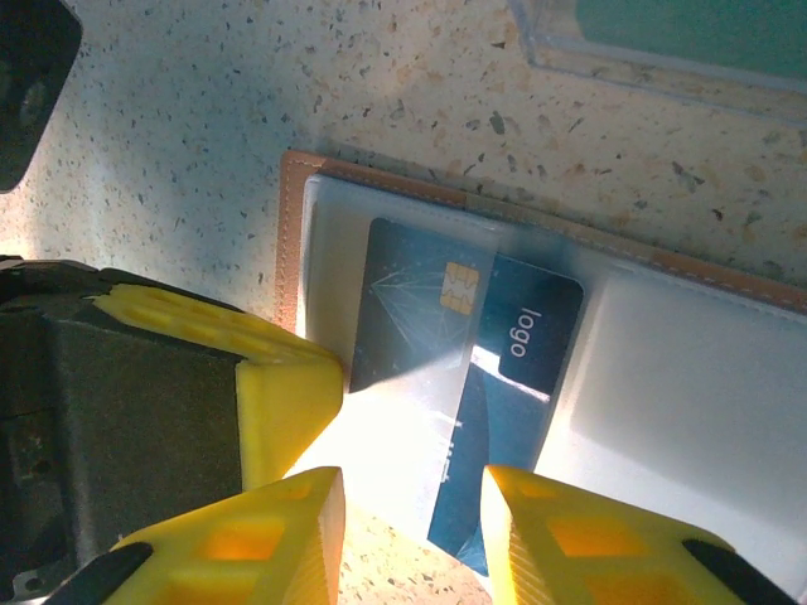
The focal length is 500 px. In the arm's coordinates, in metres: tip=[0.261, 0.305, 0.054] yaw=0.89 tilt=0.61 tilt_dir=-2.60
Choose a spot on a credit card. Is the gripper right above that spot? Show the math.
Credit card: at (530, 342)
Where the gripper would land: (487, 420)
Gap right in the picture ≈ 0.009 m
Gap up in the picture ≈ 0.022 m
Picture right, in the arm's axes = (cos(yaw), sin(yaw)) = (cos(0.89), sin(0.89)) = (0.629, 0.777)
Picture up, in the arm's axes = (-sin(yaw), cos(yaw)) = (-0.777, 0.629)
Move = gap right × picture right + gap up × picture up = 0.009 × (0.629, 0.777) + 0.022 × (-0.777, 0.629) = (-0.011, 0.021) m
Goal = tip + move = (0.261, 0.305) + (-0.011, 0.021) = (0.250, 0.326) m
Length of the move = √((-0.011)² + 0.021²) = 0.024 m
Lined up (within 0.02 m)? 0.024 ≥ 0.02, so no
